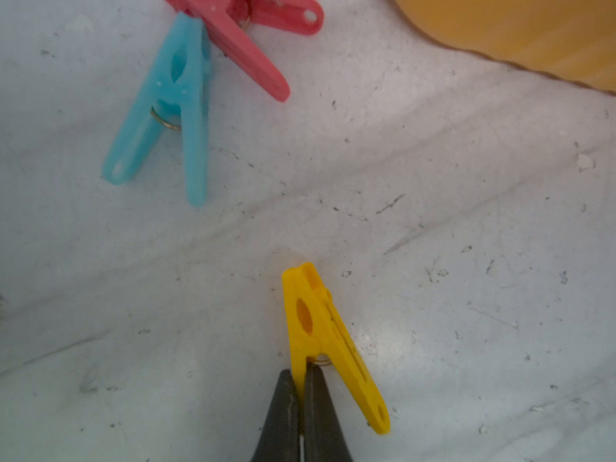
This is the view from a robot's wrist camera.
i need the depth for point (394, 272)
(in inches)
4.0
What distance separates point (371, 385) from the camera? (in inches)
3.3
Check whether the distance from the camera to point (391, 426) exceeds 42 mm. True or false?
True.
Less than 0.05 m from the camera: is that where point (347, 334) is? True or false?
False.
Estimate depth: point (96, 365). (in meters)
0.085
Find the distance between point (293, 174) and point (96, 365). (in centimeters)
9.3
